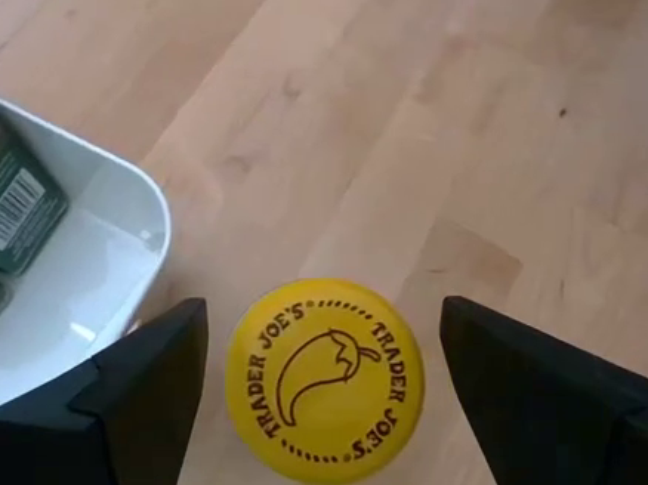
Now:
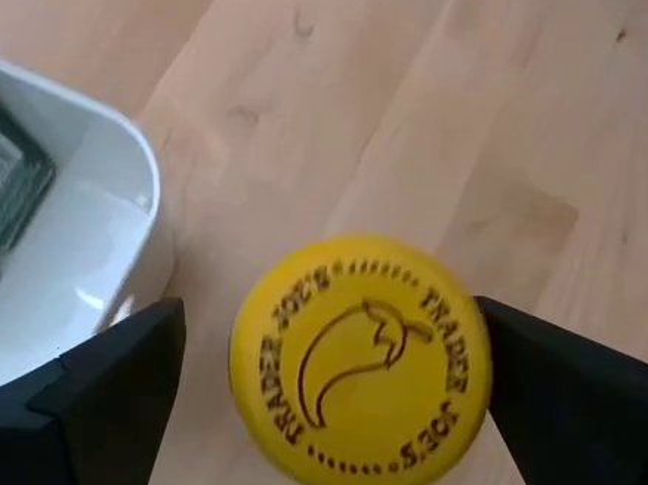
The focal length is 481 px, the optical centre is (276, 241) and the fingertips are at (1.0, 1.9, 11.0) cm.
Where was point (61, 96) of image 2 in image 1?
[85, 147]
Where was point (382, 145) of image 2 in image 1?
[357, 196]
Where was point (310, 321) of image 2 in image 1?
[288, 343]
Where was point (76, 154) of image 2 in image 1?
[85, 191]
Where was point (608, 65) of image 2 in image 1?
[551, 138]
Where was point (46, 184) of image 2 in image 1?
[59, 216]
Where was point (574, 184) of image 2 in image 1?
[520, 238]
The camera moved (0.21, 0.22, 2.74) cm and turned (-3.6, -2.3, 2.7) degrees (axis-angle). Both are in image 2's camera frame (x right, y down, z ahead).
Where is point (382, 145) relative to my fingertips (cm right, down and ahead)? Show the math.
Same point in image 1: (357, 196)
Lens distortion: small
Without the rotation = (357, 196) rotated by (3.6, 2.3, -2.7) degrees = (375, 161)
Parallax in y = 161 − 145 = 16 px
Pixels from centre = 161 − 241 = -80 px
Depth = (focal length × move down − pixels from centre × move ahead) ÷ parallax = (481 × 0.22 − (-80) × 2.74) ÷ 16 = (105.82 − (-219.2)) ÷ 16 = 325.02 ÷ 16 = 20.3 cm
Right of the camera = (x − centre x) × depth ÷ focal length = (382 − 276) × 20.3 ÷ 481 = 4.5 cm
Down from the camera = (y − centre y) × depth ÷ focal length = (145 − 241) × 20.3 ÷ 481 = -4.1 cm
Offset = (right, down, depth) − fingertips = (4.5, -4.1, 20.3) − (1.0, 1.9, 11.0) = (3.5, -6.0, 9.3) cm
Between the fingers? no
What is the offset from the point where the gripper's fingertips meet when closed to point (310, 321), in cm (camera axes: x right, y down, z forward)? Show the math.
Same point in image 1: (288, 343)
Lens distortion: small
Without the rotation = (288, 343) rotated by (3.6, 2.3, -2.7) degrees = (311, 311)
Parallax in y = 311 − 321 = -10 px
Pixels from centre = 311 − 241 = 70 px
Depth = (focal length × move down − pixels from centre × move ahead) ÷ parallax = (481 × 0.22 − 70 × 2.74) ÷ (-10) = (105.82 − 191.8) ÷ (-10) = -85.98 ÷ (-10) = 8.6 cm
Right of the camera = (x − centre x) × depth ÷ focal length = (310 − 276) × 8.6 ÷ 481 = 0.6 cm
Down from the camera = (y − centre y) × depth ÷ focal length = (321 − 241) × 8.6 ÷ 481 = 1.4 cm
Offset = (right, down, depth) − fingertips = (0.6, 1.4, 8.6) − (1.0, 1.9, 11.0) = (-0.4, -0.5, -2.4) cm
Between the fingers? maybe
